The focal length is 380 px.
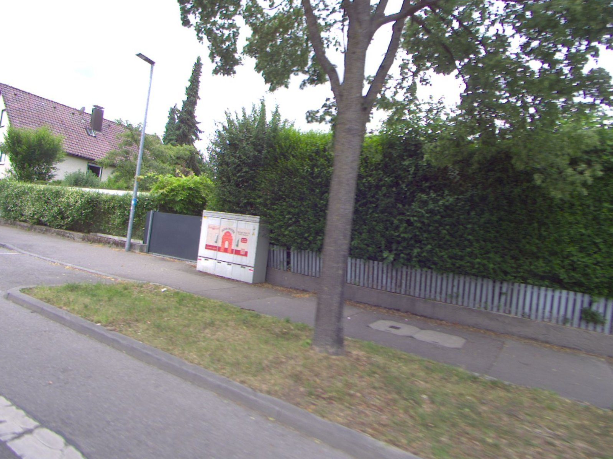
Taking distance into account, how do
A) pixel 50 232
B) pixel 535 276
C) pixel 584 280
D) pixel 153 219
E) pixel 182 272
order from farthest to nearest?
1. pixel 50 232
2. pixel 153 219
3. pixel 182 272
4. pixel 535 276
5. pixel 584 280

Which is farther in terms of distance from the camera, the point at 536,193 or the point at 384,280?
the point at 384,280

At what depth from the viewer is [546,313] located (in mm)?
6482

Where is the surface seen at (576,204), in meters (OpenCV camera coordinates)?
(4.58, -0.41, 6.24)

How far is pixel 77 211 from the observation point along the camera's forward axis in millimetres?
13993

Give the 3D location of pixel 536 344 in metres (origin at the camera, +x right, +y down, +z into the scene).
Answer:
(3.98, 1.91, 6.34)

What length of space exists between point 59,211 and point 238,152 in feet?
30.1

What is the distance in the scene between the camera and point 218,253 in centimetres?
1002

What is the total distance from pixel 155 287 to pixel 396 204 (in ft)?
16.9

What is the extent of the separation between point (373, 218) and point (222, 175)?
14.6 feet

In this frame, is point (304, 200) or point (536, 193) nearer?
point (536, 193)

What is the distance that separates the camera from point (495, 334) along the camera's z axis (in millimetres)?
6694

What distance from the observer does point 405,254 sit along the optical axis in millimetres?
7840

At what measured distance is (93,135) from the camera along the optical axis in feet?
110

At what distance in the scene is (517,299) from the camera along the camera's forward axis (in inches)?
265

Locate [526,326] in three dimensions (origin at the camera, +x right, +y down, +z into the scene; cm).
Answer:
(394, 167, 658)

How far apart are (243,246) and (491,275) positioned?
5703mm

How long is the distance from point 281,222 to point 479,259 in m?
4.53

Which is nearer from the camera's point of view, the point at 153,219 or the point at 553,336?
the point at 553,336

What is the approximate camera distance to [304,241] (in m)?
8.94

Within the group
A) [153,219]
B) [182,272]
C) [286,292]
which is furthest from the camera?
[153,219]

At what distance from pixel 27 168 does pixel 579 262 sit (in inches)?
1037

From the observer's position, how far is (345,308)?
765 centimetres
